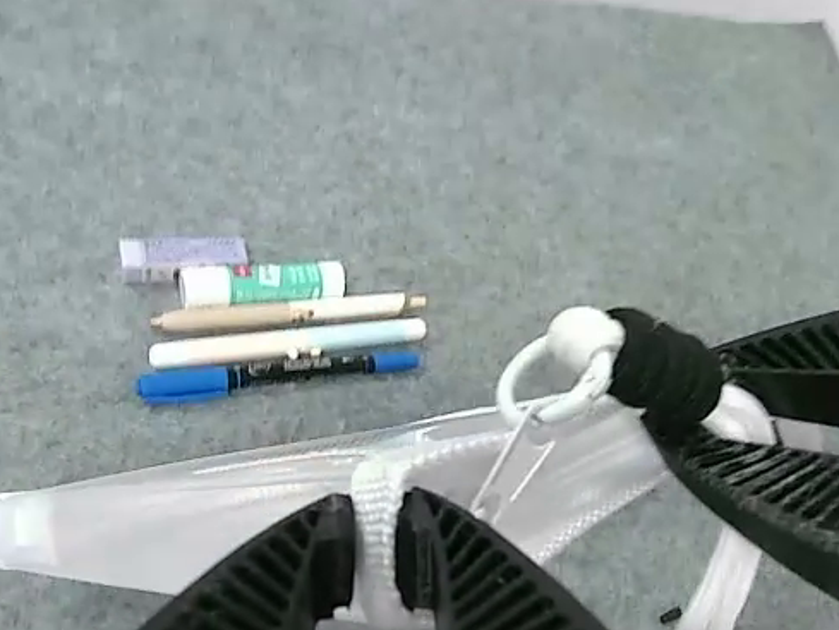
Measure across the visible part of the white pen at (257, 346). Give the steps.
True span ≈ 15.0 cm
Edges: (149, 357), (426, 330)
Span in pixels = √((426 − 149)² + (357 − 330)²) = 278 px
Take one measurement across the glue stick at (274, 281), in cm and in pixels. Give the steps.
True span ≈ 8.8 cm
Edges: (181, 288), (343, 276)
Span in pixels = √((343 − 181)² + (288 − 276)²) = 162 px
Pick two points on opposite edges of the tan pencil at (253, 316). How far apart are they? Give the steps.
True span ≈ 15.4 cm
Edges: (151, 325), (427, 303)
Span in pixels = √((427 − 151)² + (325 − 303)²) = 277 px
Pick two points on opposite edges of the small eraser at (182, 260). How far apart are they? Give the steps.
True span ≈ 6.4 cm
Edges: (120, 260), (247, 260)
Span in pixels = 247 − 120 = 127 px
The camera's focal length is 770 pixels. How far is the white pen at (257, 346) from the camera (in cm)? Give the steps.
Depth = focal length × true span ÷ span in pixels = 770 × 15.0 ÷ 278 = 41.5 cm
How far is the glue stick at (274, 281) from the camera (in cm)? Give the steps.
Depth = focal length × true span ÷ span in pixels = 770 × 8.8 ÷ 162 = 41.8 cm
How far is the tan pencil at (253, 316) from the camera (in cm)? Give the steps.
Depth = focal length × true span ÷ span in pixels = 770 × 15.4 ÷ 277 = 42.8 cm
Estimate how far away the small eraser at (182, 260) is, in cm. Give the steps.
Depth = focal length × true span ÷ span in pixels = 770 × 6.4 ÷ 127 = 38.8 cm
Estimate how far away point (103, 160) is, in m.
0.42
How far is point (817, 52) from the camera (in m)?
0.77
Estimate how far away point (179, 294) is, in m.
0.40
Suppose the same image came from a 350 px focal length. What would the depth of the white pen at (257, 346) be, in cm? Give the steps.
Depth = focal length × true span ÷ span in pixels = 350 × 15.0 ÷ 278 = 18.9 cm
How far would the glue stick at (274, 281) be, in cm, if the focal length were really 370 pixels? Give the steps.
Depth = focal length × true span ÷ span in pixels = 370 × 8.8 ÷ 162 = 20.1 cm
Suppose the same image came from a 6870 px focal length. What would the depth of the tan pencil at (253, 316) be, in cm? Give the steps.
Depth = focal length × true span ÷ span in pixels = 6870 × 15.4 ÷ 277 = 381.9 cm
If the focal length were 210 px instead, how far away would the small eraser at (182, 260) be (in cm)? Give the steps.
Depth = focal length × true span ÷ span in pixels = 210 × 6.4 ÷ 127 = 10.6 cm
